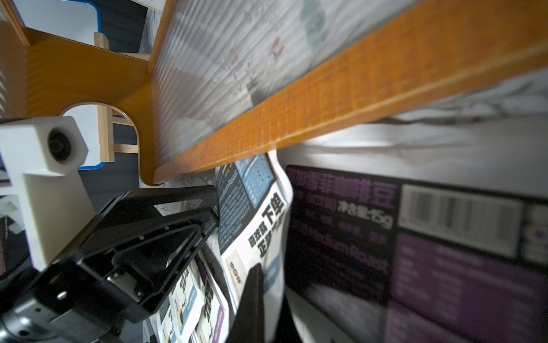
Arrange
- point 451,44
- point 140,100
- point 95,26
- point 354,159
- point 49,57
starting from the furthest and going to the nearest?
point 95,26
point 140,100
point 49,57
point 354,159
point 451,44

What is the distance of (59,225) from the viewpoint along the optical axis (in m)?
0.12

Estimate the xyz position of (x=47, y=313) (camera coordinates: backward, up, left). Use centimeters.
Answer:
(-9.8, -6.9, 11.2)

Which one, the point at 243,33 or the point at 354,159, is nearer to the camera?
the point at 354,159

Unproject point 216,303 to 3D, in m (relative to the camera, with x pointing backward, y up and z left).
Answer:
(-0.157, -0.103, 0.040)

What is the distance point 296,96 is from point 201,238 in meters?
0.12

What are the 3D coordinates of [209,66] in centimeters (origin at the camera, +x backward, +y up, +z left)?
(-15.1, 7.5, 4.4)

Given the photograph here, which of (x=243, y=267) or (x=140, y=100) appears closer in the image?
(x=243, y=267)

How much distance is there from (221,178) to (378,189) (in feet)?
0.34

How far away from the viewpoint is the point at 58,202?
0.12 metres

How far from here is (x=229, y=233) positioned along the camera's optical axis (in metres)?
0.13

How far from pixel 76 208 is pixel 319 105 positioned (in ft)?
0.54

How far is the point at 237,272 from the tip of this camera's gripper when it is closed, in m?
0.03

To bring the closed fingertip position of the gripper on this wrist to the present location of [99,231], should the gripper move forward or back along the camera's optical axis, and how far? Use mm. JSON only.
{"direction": "forward", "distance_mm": 19}

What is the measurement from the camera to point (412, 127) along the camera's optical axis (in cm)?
5.5

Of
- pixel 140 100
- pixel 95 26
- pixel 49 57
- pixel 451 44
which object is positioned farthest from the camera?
pixel 95 26

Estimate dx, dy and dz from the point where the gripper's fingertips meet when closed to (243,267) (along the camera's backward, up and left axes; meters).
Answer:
(-0.014, -0.002, 0.014)

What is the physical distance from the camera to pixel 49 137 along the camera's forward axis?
10.9 cm

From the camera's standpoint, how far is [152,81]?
0.30m

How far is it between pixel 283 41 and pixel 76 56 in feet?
0.98

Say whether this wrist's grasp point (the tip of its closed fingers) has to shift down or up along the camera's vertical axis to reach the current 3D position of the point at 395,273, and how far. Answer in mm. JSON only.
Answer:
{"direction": "up", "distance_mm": 21}

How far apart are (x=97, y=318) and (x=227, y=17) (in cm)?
18.8

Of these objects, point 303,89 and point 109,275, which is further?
point 109,275

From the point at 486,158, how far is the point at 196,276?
0.20m

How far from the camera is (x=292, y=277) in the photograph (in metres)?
0.09

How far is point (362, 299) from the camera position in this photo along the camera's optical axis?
0.213 ft

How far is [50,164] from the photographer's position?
10.7 cm
